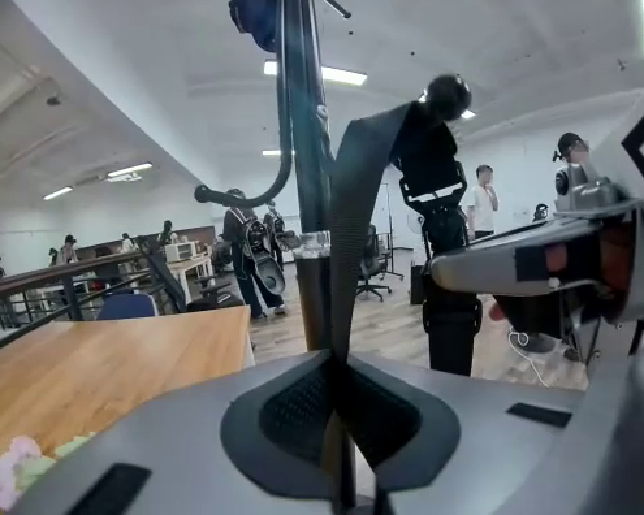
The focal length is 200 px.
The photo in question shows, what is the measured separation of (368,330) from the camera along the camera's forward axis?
1883mm

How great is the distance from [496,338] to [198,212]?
6.095 metres

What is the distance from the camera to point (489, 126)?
2.762m

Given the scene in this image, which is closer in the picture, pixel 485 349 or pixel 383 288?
pixel 485 349

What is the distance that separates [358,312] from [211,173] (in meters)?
4.149

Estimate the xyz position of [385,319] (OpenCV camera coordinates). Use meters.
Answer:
(0.709, 0.698, 2.075)

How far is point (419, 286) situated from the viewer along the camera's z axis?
2.203m

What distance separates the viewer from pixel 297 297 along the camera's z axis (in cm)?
306.4

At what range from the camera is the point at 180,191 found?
433.5 cm

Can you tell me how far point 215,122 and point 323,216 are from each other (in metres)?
4.588

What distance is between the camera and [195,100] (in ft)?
8.064

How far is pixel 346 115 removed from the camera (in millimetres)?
3632

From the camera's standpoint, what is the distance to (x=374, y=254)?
251.4 cm

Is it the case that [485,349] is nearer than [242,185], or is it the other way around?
[485,349]

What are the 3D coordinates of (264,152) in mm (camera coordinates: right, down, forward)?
(-1334, -2397, 4120)

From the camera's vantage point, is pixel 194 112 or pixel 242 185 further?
pixel 242 185

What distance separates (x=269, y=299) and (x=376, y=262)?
145.1cm

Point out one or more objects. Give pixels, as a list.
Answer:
- small dark bag (256, 7)
- wide black strap (357, 210)
